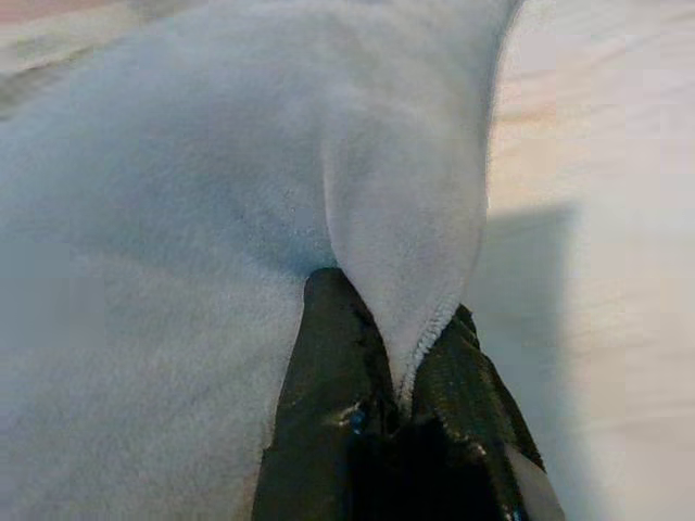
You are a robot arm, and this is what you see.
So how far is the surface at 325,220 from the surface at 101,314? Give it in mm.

50 millimetres

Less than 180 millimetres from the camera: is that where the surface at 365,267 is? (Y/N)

Y

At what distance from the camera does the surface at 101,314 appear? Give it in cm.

9.0 centimetres

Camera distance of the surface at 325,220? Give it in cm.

9.3 centimetres

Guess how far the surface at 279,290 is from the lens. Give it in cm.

9.2 centimetres

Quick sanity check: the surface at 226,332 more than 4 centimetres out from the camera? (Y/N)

Y

